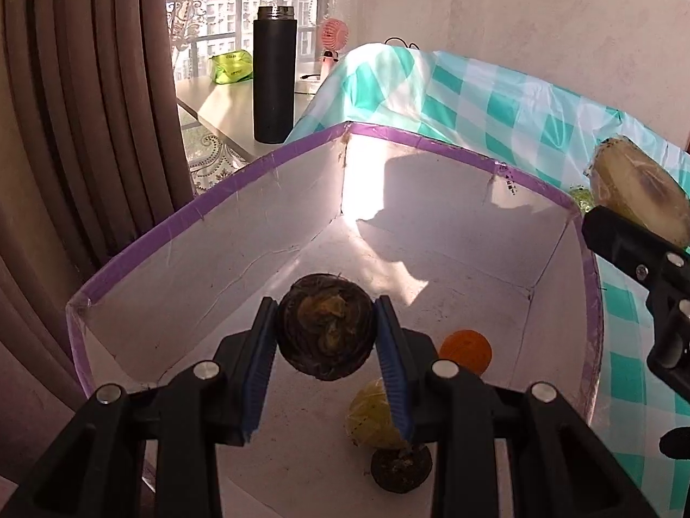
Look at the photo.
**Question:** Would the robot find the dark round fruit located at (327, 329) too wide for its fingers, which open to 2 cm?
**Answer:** yes

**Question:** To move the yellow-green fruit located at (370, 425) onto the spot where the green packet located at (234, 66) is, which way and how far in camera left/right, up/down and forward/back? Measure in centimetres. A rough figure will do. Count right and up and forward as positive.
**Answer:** -29, 56, 67

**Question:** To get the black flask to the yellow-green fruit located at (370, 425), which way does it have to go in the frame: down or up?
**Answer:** down

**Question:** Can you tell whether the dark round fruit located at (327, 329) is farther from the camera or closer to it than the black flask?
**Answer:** closer

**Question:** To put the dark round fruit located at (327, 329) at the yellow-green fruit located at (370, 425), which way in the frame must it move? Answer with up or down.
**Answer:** down

